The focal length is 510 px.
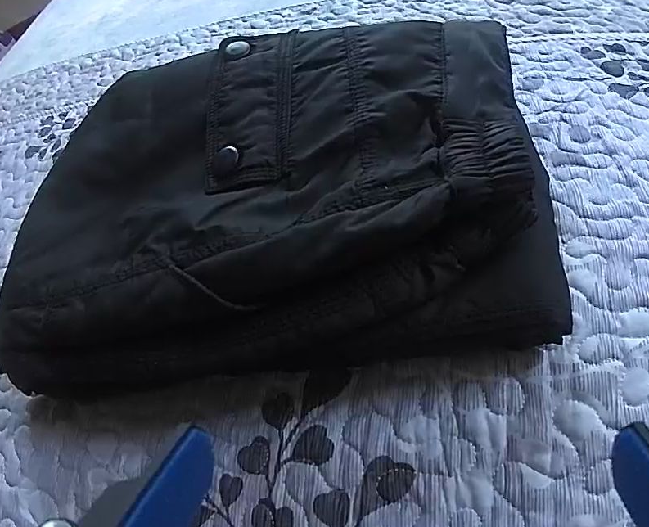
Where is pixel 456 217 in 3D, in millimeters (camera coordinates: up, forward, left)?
(20, 212, -56)

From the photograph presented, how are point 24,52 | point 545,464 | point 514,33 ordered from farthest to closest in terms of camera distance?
point 24,52
point 514,33
point 545,464

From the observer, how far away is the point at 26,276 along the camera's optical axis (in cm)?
26.8

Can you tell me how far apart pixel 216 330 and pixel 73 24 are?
0.808 meters

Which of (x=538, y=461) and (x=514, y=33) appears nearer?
(x=538, y=461)

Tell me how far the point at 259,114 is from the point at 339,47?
57 mm

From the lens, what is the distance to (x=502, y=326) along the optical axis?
21.3 cm

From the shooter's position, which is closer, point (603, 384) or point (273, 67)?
point (603, 384)

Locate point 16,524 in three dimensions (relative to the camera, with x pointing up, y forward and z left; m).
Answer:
(-0.152, 0.243, 0.202)

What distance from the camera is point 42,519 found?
24.3cm

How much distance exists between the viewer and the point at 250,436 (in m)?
0.240

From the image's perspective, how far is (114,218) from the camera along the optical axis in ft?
0.878

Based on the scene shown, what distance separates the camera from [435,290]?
0.705ft

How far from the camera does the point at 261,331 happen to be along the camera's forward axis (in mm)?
232

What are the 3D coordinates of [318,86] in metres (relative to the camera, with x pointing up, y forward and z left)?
(0.094, 0.259, 0.006)

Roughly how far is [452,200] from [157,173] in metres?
0.165

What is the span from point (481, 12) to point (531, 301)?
363 mm

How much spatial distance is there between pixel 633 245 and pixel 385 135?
0.149 metres

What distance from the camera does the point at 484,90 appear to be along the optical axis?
22.7 centimetres

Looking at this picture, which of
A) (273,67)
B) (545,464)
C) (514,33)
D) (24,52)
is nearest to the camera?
(545,464)

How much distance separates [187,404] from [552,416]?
0.188 metres

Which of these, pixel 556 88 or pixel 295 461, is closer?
pixel 295 461

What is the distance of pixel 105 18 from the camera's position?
28.32 inches
